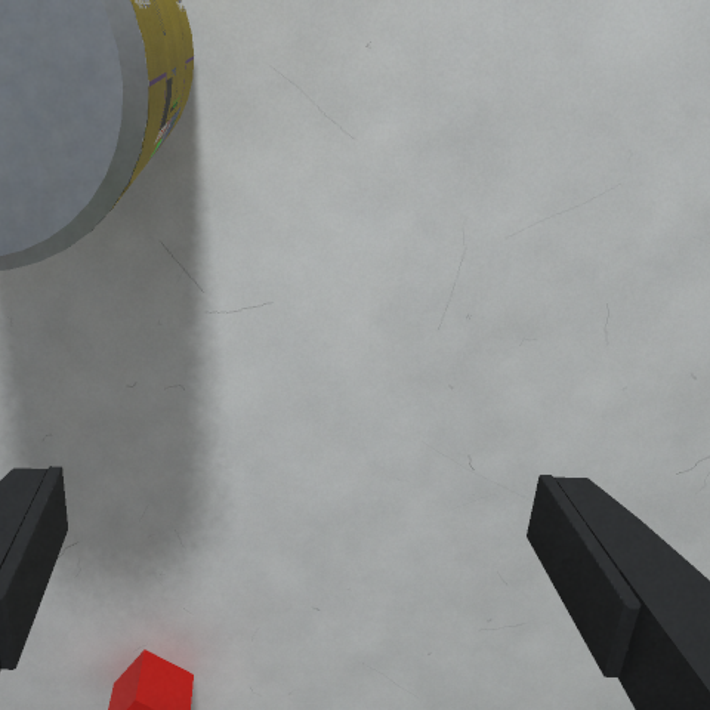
(1) Figure out whether the block at pixel (153, 685) lies left or right of the hand. Tell me briefly.
Solution: Easy: left.
(2) Figure out whether the spot at (453, 262) lies left or right of the hand. Tell me briefly.
Solution: Easy: right.
(3) Figure out whether the spot at (624, 114) lies left or right of the hand. Tell me briefly.
Solution: Easy: right.
(4) Figure out whether the spot at (127, 108) lies left or right of the hand. Tell me briefly.
Solution: Easy: left.
(5) Along the line the hand is pointing, how far ahead of the fingertips does the block at pixel (153, 685) lie? Tell me briefly.
Solution: Looks like 13.2 centimetres.
(6) Identify whether the end effector should move up or down in the wrist image to point at the block at pixel (153, 685). Tell me briefly.
Solution: Camera frame says down.
(7) What's the approach-axis offset to the spot at (127, 108) from the fingertips? Tell me briefly.
Solution: 3.2 centimetres ahead.
(8) Distance from the jaw tips to the spot at (453, 262) along the approach axis? Tell me briefly.
Solution: 14.2 centimetres or so.
